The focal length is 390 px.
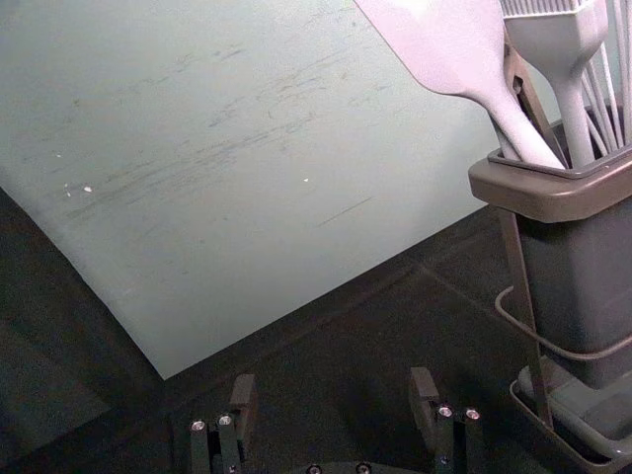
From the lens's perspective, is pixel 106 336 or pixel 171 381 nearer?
pixel 171 381

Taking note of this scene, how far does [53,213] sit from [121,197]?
10.0 centimetres

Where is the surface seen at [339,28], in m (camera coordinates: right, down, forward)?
(0.036, -0.338, 0.644)

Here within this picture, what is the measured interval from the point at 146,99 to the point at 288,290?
41.8 cm

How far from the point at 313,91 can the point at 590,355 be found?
56.8 centimetres

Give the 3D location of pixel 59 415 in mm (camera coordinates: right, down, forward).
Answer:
(-373, 266, 557)

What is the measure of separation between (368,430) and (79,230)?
0.546m

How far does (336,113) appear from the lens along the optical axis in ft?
2.257

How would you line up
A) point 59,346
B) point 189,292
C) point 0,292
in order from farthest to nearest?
point 189,292
point 59,346
point 0,292

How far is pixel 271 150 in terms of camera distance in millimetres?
671

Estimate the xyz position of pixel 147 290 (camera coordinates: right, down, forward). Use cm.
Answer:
(-29.6, 10.4, 67.6)

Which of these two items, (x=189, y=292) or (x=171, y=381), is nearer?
(x=171, y=381)

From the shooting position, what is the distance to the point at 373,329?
36.9 centimetres

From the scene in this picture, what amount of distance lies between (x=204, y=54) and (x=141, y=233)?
303 millimetres

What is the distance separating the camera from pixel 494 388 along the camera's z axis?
0.288 metres

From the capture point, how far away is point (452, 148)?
0.790 meters

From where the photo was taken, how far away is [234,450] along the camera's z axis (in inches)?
5.42

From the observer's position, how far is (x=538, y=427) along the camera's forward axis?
0.842ft

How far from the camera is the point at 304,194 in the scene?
28.18 inches

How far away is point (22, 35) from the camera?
516mm

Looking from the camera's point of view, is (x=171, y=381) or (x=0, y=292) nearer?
(x=171, y=381)

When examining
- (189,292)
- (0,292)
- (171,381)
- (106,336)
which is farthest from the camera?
(189,292)

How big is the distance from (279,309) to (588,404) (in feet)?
1.893
